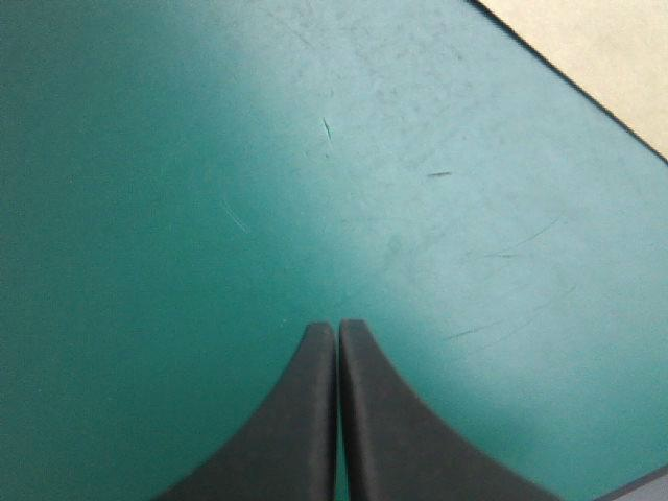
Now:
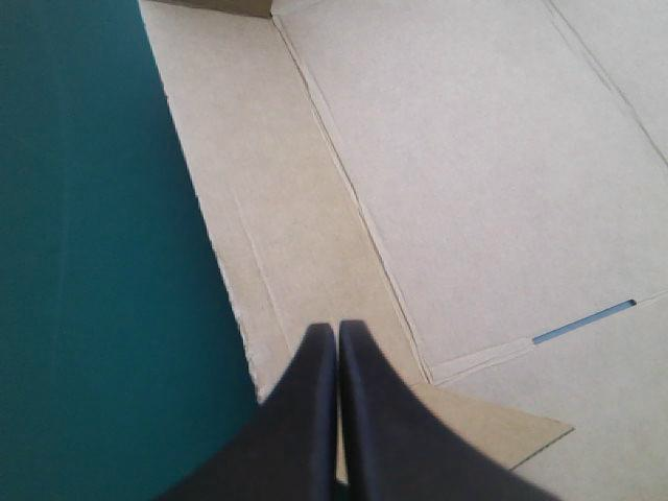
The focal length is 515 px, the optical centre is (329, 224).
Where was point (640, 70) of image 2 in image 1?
out of view
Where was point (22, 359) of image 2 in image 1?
out of view
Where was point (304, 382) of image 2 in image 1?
on the gripper
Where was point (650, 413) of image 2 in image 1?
out of view
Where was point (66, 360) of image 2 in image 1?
out of view
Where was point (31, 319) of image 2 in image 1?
out of view
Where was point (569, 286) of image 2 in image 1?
[651, 189]
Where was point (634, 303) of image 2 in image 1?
out of view
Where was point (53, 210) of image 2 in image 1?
out of view
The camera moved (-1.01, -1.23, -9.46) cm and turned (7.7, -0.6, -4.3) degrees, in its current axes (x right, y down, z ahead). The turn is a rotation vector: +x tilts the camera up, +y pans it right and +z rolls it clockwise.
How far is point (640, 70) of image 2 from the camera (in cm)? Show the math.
Match in image 1: out of view, so can't triangulate
Depth ≈ 32.7 cm
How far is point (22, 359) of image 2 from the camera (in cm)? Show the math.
Match in image 1: out of view, so can't triangulate
Depth ≈ 31.5 cm
